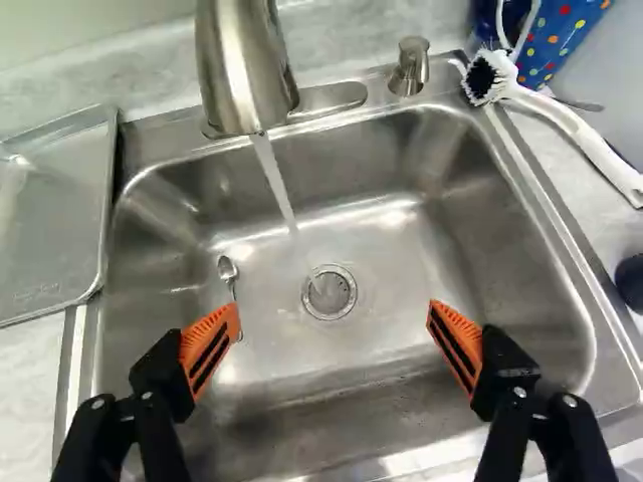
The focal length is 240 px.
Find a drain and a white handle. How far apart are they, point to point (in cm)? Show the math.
Drain: at (332, 305), depth ≈ 48.5 cm
White handle: at (581, 135), depth ≈ 30.4 cm
Gap across the image ≈ 41.9 cm
Depth gap = 48.5 - 30.4 = 18.1 cm
Total distance = √(gap across the image² + depth gap²) = √(41.9² + 18.1²) = 45.6 cm
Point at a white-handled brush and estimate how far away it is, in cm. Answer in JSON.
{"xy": [489, 80], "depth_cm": 31.6}
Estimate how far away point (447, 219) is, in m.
0.458
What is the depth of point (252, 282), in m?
0.506
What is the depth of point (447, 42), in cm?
40.0
